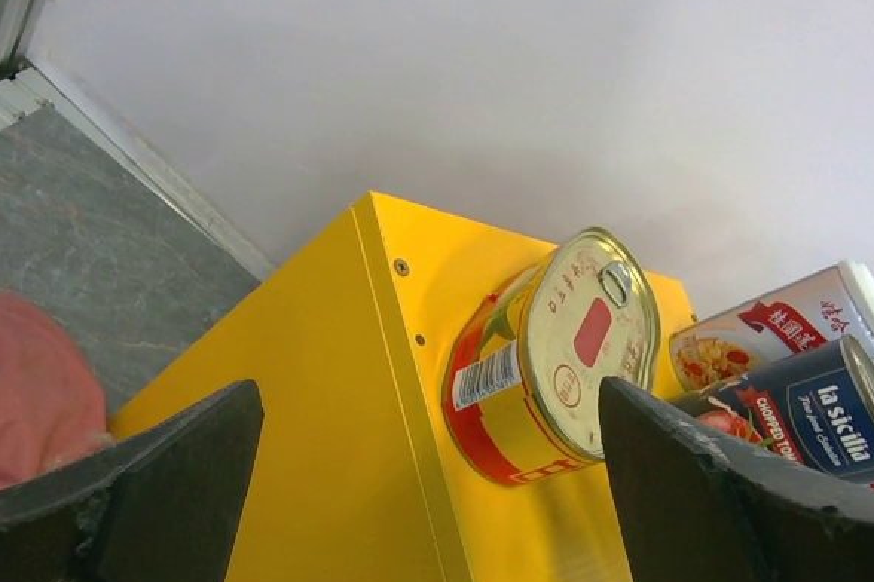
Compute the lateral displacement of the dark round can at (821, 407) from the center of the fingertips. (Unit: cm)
I'd say 19.1cm to the right.
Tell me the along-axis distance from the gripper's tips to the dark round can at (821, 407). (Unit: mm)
It's 63mm.
